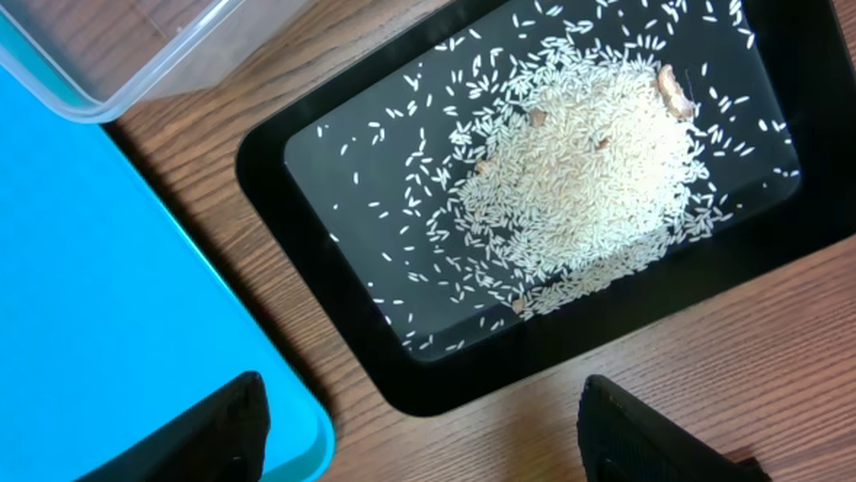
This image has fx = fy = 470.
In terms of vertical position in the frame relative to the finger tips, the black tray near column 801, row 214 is further up.
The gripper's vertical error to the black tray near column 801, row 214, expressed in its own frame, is 29 mm down.
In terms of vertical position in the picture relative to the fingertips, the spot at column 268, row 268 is further up.
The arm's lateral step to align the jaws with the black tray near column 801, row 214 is 207 mm right.
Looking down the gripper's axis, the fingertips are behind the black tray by 165 mm.
